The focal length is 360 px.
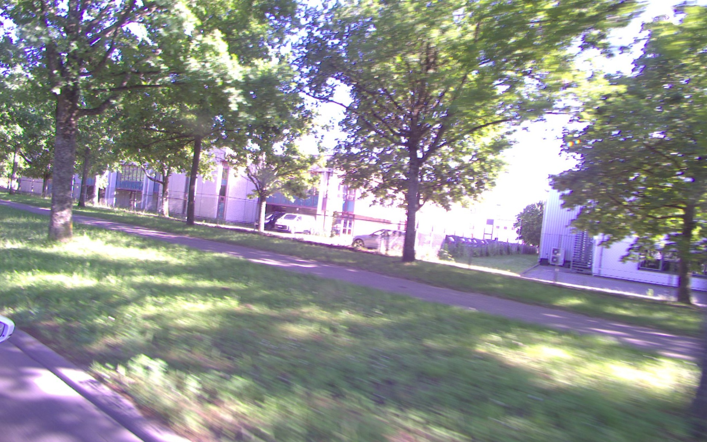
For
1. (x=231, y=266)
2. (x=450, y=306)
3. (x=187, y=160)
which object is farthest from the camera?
(x=187, y=160)

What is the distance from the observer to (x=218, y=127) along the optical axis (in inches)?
664

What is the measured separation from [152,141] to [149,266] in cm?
1499

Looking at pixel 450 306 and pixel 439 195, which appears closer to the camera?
pixel 450 306

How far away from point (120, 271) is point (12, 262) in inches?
61.3

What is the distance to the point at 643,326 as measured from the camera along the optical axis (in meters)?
7.33

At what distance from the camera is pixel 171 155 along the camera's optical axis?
20.7 meters

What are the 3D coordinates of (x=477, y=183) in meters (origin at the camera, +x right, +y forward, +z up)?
(5.34, 15.89, 2.01)

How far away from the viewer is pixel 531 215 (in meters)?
67.0

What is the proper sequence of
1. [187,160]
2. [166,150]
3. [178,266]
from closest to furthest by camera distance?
[178,266] < [166,150] < [187,160]

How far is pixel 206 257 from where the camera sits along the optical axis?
9350 millimetres

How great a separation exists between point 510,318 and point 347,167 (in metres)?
10.2

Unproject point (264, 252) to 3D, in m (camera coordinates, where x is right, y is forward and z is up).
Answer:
(-3.04, 12.28, -0.71)

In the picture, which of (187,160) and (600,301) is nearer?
(600,301)

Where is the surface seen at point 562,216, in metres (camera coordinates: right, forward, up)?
(20.21, 35.39, 1.40)

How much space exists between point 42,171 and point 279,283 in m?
38.7

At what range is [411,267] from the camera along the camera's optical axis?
11.4m

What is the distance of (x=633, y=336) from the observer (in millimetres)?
6328

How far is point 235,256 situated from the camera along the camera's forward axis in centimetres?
1026

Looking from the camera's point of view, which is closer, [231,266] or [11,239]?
[231,266]

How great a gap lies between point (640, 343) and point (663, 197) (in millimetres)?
7013

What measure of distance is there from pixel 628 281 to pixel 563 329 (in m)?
23.5

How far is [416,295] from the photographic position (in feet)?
25.9
